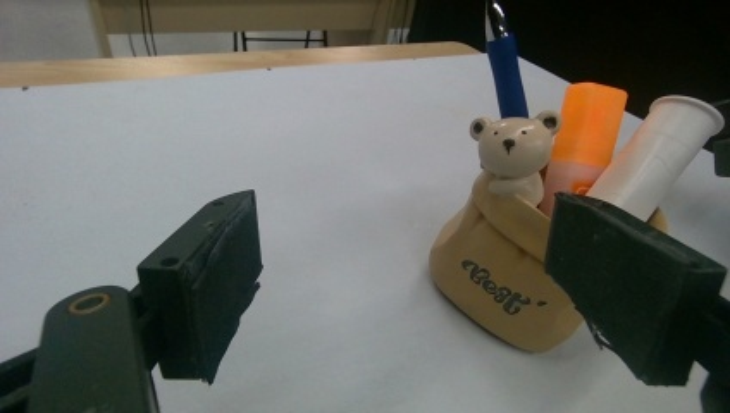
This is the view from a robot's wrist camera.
Is it the spot at pixel (80, 86) or the spot at pixel (140, 250) that's closer to the camera? Use a full sentence. The nearer to the camera, of the spot at pixel (80, 86) and the spot at pixel (140, 250), is the spot at pixel (140, 250).
what depth is the holder at
Use a full sentence. The distance from the camera to the holder is 17.1 cm.
Could you check if the spot at pixel (648, 179) is closer to the camera than 7 cm? Write 1 for yes and 0 for no. 0
